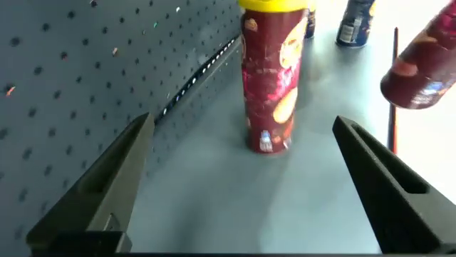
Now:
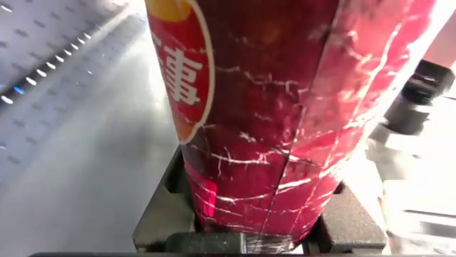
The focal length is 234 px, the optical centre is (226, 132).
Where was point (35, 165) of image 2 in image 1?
[215, 104]
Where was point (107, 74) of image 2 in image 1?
hidden
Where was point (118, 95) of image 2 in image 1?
hidden
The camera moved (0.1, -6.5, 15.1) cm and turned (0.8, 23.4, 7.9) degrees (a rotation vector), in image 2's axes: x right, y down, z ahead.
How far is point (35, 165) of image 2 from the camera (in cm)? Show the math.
In image 1: (215, 104)
Lens distortion: small
Corrected for the turn = (215, 104) rotated by (-0.8, -23.4, -7.9) degrees = (108, 113)
Parallax in x = 108 − 35 = 73 px
Pixels from centre = 108 − 226 = -118 px
Depth = (focal length × move right − pixels from centre × move ahead) ÷ parallax = (234 × 0.1 − (-118) × 15.1) ÷ 73 = (23.4 − (-1781.8)) ÷ 73 = 1805.2 ÷ 73 = 24.7 cm
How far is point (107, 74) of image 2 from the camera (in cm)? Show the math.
In image 1: hidden, so can't triangulate
Estimated depth ≈ 36.2 cm
